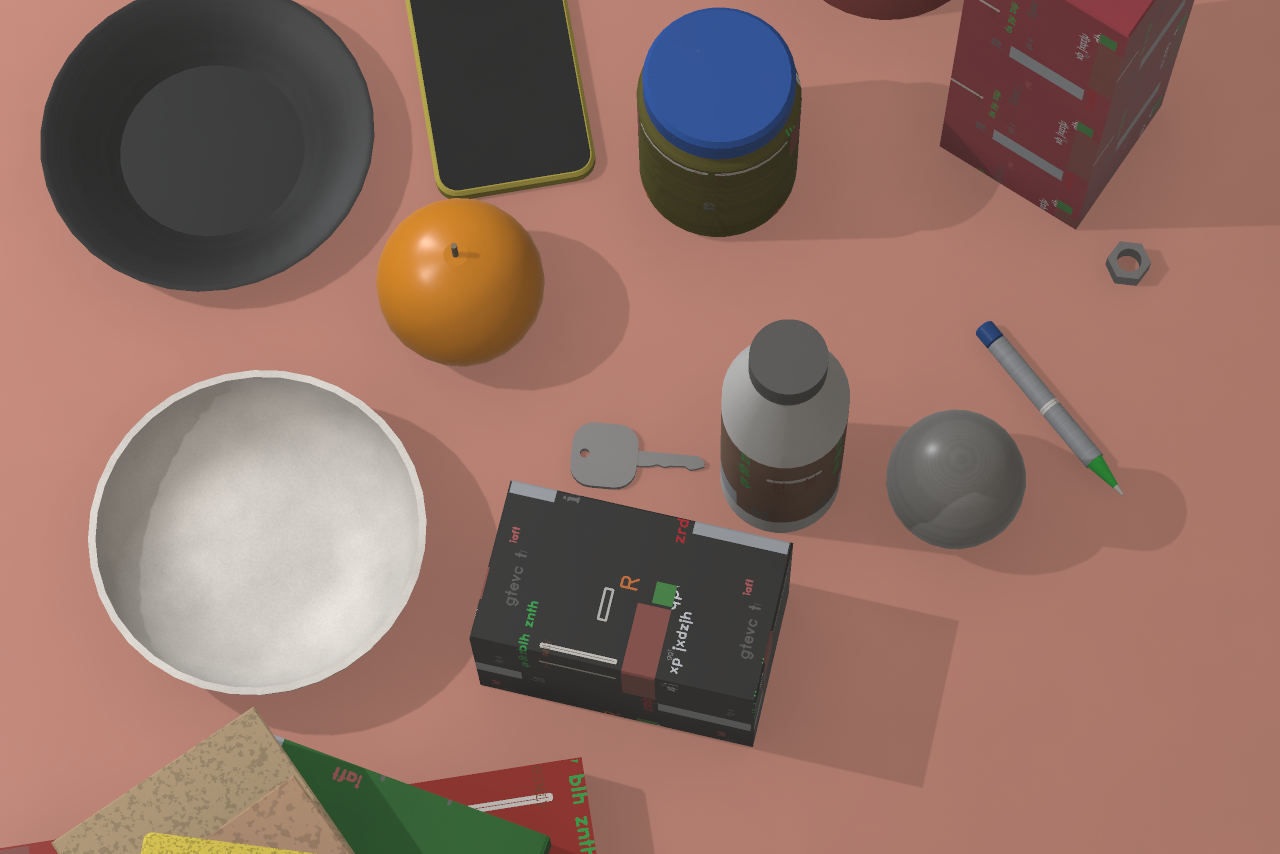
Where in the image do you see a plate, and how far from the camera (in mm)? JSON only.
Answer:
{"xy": [207, 140], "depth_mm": 1517}

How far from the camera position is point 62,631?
145.5 centimetres

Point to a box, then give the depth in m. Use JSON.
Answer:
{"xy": [631, 612], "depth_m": 1.375}

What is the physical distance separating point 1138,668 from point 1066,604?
0.039 metres

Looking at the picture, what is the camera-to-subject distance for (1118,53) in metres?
1.332

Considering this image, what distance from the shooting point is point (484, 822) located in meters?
1.377

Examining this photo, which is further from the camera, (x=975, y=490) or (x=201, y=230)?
(x=201, y=230)

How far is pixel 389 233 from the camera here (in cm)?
150.7

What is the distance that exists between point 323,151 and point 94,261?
0.108 meters

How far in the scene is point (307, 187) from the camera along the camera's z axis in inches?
59.29

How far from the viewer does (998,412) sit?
1.478 metres

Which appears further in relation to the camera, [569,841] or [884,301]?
[884,301]

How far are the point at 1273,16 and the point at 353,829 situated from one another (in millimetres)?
533

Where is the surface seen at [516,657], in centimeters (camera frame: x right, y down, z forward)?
(-4.8, 9.0, 138.5)

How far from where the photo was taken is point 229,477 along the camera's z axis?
1470 millimetres

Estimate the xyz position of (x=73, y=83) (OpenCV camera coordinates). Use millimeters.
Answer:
(-242, -147, 1511)

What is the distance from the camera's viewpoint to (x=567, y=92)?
151.7cm

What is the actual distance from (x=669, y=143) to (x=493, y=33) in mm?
134
